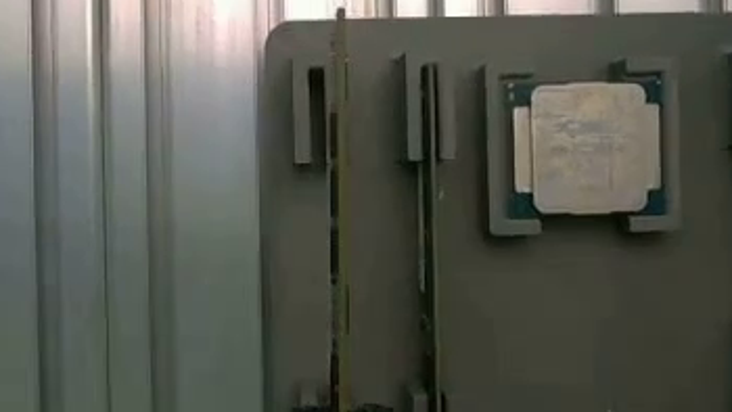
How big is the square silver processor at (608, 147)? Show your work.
Actual size ≈ 4.8 cm
Opposite edges: (516, 151), (660, 146)
Size in the image = sqrt((660 - 516)^2 + (151 - 146)^2) = 144 px
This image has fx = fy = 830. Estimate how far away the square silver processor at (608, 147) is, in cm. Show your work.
Distance from the camera = focal length * actual size / size in the image = 830 * 4.8 / 144 = 27.7 cm
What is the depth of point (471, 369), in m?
0.285
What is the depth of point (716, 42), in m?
0.287
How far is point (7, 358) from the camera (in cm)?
29.0
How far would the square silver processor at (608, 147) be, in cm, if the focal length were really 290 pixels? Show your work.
Distance from the camera = focal length * actual size / size in the image = 290 * 4.8 / 144 = 9.7 cm
